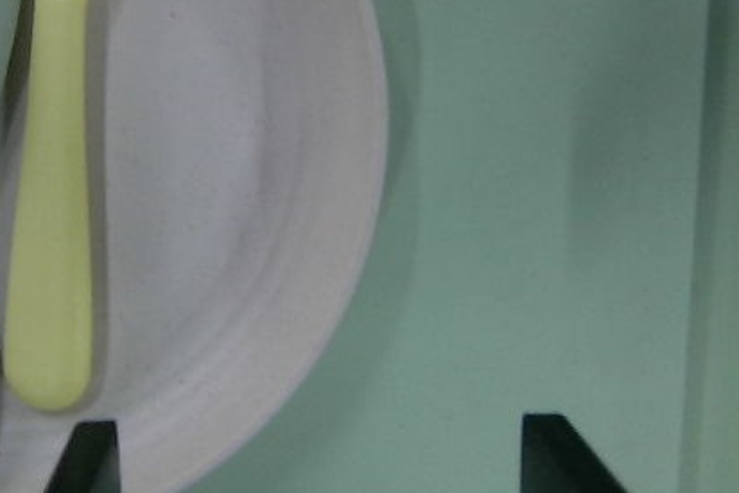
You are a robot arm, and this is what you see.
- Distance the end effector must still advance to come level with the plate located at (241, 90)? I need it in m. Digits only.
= 0.058
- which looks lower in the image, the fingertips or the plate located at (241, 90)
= the fingertips
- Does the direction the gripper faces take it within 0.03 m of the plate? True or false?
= false
